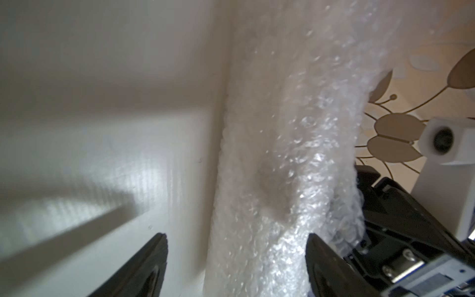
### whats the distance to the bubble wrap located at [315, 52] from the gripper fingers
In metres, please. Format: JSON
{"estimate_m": 0.102}

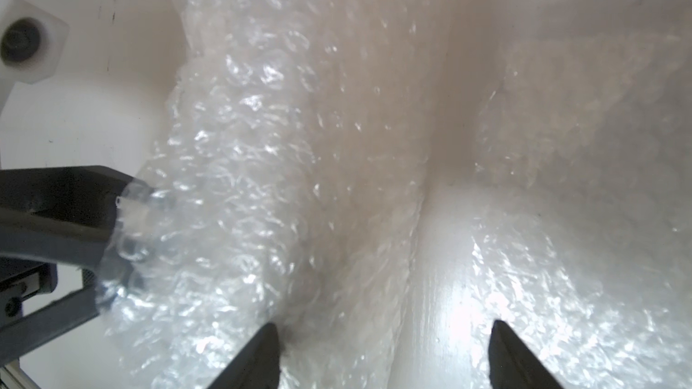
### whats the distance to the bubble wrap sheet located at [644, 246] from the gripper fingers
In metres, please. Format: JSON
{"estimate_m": 0.101}

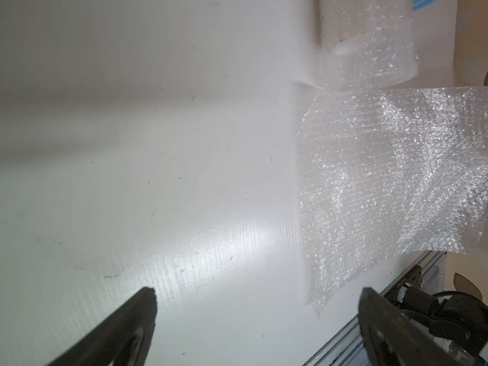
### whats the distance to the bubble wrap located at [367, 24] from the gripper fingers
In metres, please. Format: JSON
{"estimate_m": 0.267}

